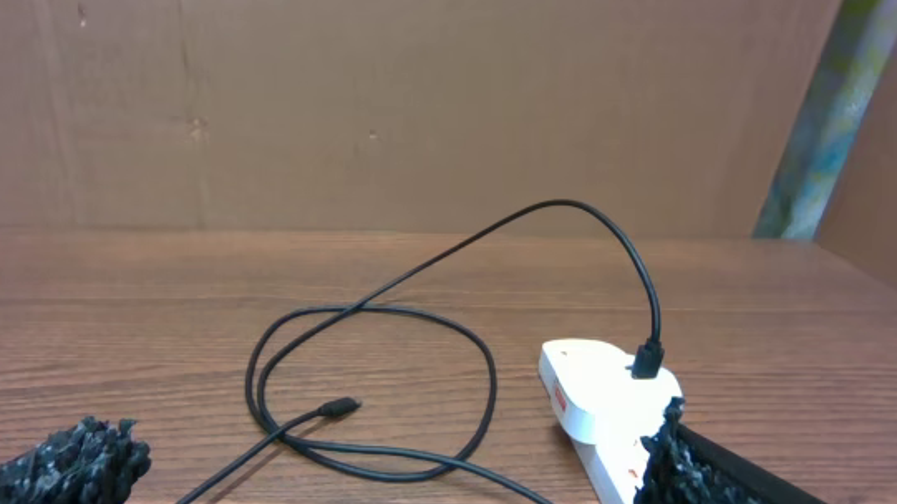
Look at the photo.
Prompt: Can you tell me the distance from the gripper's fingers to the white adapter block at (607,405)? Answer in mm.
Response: 242 millimetres away.

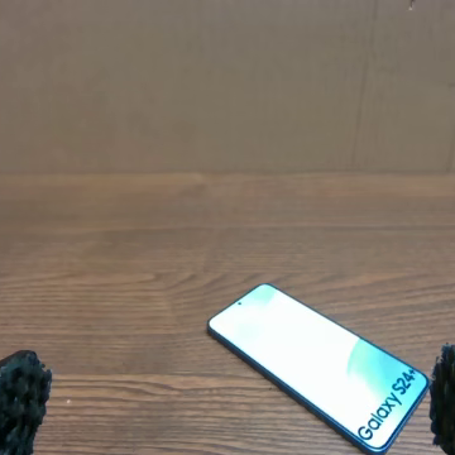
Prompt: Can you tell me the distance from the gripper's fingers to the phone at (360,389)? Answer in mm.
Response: 214 millimetres away.

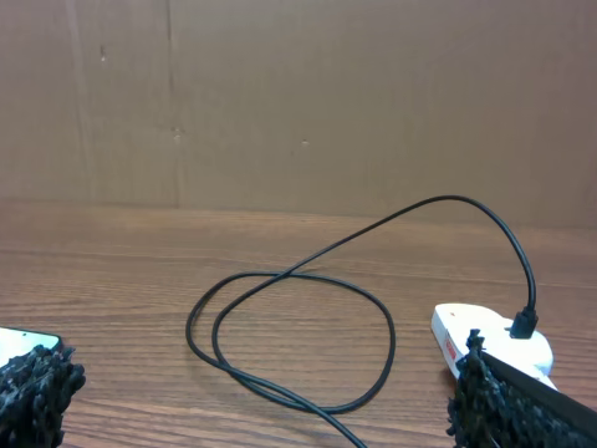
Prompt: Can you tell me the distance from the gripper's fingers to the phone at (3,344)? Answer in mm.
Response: 349 millimetres away.

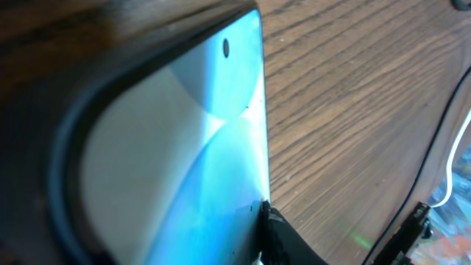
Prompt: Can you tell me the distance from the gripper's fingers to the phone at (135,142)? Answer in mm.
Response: 55 millimetres away.

